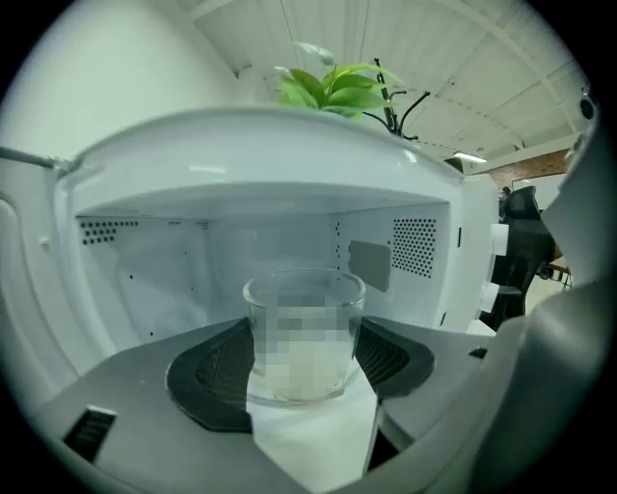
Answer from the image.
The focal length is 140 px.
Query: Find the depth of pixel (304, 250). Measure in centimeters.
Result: 33.9 centimeters
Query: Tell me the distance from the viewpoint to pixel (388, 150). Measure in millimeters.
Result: 73 millimeters
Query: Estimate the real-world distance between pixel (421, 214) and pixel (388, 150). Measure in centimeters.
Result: 10.3 centimeters
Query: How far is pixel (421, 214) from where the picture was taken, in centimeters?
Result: 13.6 centimeters
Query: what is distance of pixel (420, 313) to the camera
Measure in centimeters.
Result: 13.8 centimeters
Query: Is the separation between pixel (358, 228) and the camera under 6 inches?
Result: no
